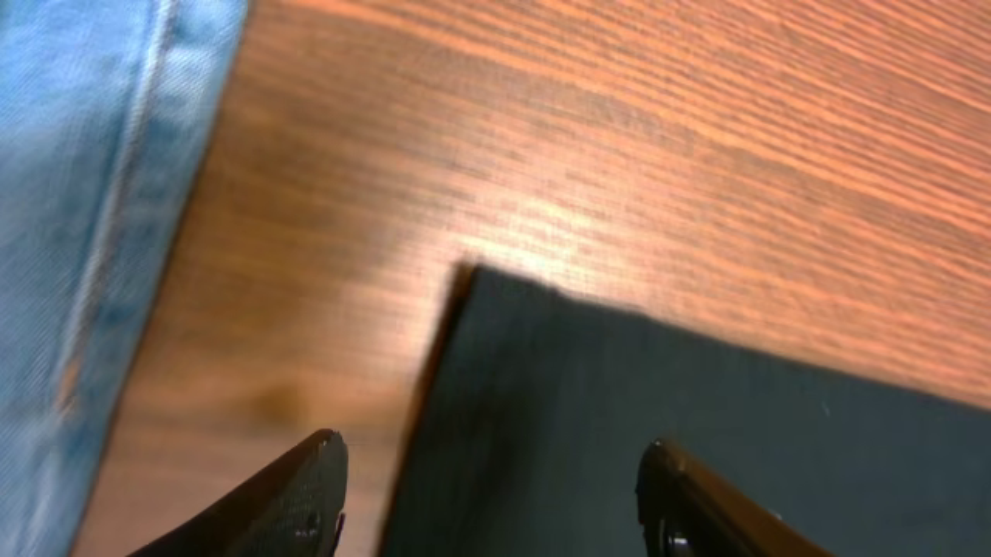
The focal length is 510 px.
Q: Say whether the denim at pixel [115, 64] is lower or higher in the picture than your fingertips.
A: higher
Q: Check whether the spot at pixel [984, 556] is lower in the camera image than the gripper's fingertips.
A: yes
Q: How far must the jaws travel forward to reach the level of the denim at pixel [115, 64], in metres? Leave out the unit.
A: 0.042
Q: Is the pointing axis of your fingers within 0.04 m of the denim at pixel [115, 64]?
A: no
